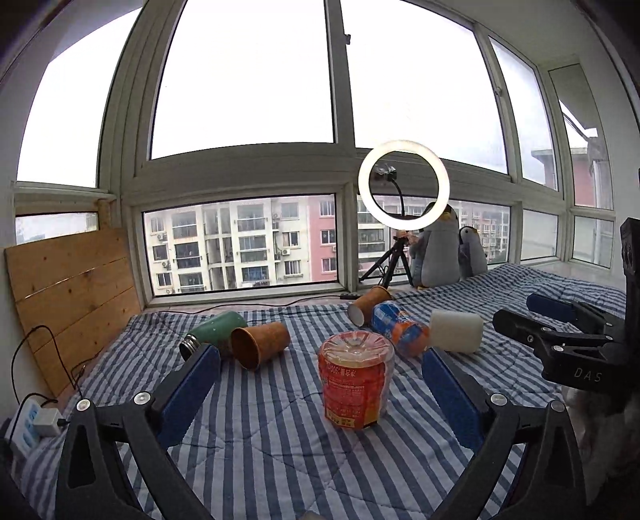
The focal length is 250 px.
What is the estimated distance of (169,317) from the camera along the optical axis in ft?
1.718

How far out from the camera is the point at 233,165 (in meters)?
0.609

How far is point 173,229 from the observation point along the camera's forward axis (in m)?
0.663

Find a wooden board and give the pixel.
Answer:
(68, 296)

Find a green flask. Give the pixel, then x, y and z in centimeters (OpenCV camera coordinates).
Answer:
(214, 334), at (-17.2, 10.0, 36.4)

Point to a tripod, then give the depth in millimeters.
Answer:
(398,252), 691 millimeters

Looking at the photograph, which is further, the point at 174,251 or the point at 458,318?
the point at 174,251

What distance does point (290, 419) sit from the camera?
0.850ft

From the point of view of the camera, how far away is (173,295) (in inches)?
27.78

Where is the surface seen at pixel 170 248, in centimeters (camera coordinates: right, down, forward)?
(-47.8, -7.6, 67.4)

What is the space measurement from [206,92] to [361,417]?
0.882 metres

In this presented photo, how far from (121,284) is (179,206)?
11.48 inches

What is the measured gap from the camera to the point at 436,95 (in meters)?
0.730

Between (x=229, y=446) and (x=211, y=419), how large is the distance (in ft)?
0.171

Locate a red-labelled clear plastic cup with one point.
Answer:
(356, 382)

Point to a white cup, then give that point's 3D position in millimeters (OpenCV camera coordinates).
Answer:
(456, 332), at (224, 100, 356)

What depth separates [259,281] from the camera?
767 mm

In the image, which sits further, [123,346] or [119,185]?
[119,185]

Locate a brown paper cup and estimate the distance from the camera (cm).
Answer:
(259, 344), 34.9 cm

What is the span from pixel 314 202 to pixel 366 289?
0.321 metres

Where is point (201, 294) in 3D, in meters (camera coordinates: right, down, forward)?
(-0.382, 0.070, 0.721)

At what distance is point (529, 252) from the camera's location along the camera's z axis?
1.018 metres

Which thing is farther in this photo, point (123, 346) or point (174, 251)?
point (174, 251)
